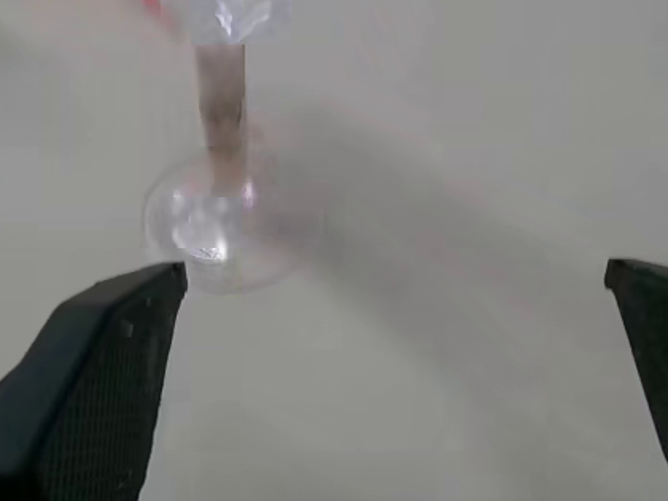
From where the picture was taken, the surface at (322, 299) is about 0.218 metres away.
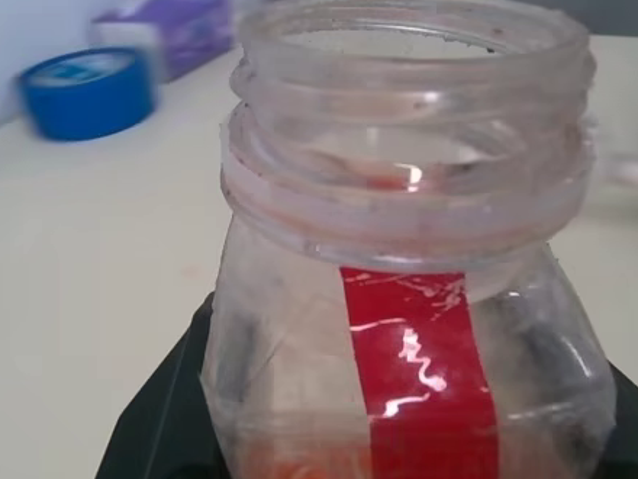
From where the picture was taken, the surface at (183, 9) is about 0.620 metres away.
